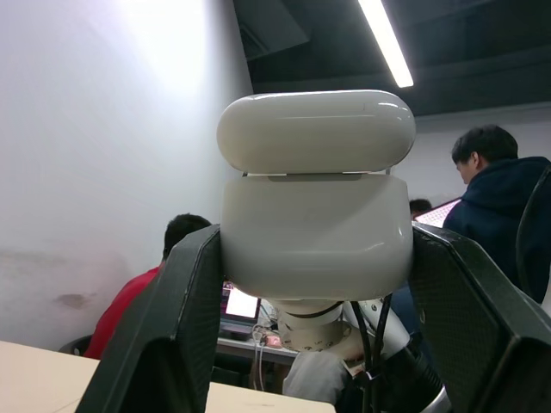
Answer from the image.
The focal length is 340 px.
How much distance lies between point (462, 293) and point (455, 234), point to point in inches?
0.7 in
What's the range from the camera to point (360, 273) in inches?
3.3 in
what is distance of point (455, 234) to the camera
Use inches.
3.2 in
Farther one, point (224, 231) or point (462, 293)?
point (224, 231)
How far is point (224, 231) from point (268, 255) in inches?
0.5 in
Depth reading at point (208, 294) in inches?
3.1 in
Give me the range from the camera to point (268, 255). Use inches.
3.4 in
